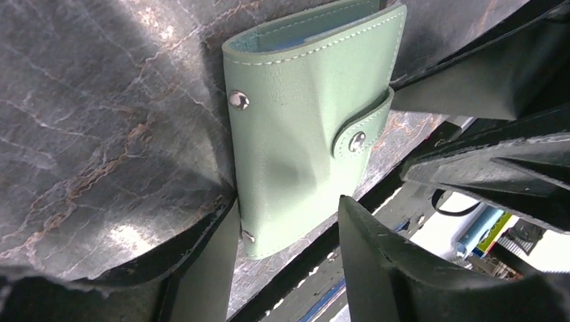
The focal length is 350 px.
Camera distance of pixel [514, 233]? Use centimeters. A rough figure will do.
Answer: 366 cm
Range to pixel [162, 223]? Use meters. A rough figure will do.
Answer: 0.13 m
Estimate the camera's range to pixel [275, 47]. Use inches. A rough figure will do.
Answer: 5 in
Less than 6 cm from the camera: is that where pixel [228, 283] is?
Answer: nope
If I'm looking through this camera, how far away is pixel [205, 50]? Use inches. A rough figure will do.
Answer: 4 in
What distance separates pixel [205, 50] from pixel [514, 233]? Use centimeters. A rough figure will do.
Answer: 440 cm
